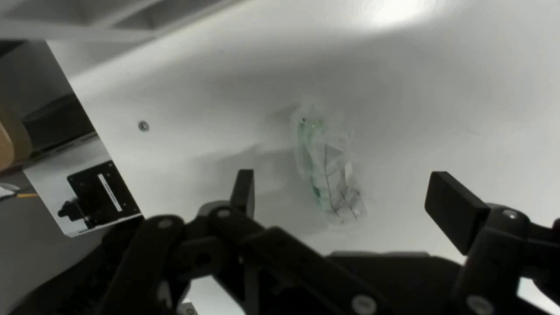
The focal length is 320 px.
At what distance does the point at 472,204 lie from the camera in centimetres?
12.6

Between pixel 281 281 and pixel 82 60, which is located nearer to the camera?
pixel 281 281

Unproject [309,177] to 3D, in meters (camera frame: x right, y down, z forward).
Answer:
(0.019, 0.013, 0.221)

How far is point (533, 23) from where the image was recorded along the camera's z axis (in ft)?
0.567

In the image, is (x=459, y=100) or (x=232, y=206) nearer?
(x=232, y=206)

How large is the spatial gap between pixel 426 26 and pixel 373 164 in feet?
0.284

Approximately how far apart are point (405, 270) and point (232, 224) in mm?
56

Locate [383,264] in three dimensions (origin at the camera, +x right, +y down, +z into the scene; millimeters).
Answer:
(29, 30, 92)

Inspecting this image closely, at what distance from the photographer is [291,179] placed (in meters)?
0.224

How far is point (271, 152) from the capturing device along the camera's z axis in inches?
8.67

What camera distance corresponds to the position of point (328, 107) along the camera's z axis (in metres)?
0.204

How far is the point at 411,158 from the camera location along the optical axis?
206 mm

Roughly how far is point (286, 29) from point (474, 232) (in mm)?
145

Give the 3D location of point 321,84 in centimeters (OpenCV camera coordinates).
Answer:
(2.5, -4.7, 20.1)

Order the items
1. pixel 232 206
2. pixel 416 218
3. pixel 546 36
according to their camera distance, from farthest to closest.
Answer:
pixel 416 218
pixel 546 36
pixel 232 206

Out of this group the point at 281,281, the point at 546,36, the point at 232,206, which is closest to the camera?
the point at 281,281

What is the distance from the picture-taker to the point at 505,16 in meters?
0.174

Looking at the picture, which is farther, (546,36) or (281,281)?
(546,36)

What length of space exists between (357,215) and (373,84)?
0.294 ft

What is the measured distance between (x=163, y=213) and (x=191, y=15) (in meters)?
0.147

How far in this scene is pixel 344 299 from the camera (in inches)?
2.70

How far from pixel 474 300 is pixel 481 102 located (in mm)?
156

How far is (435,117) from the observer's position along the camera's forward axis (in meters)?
0.196
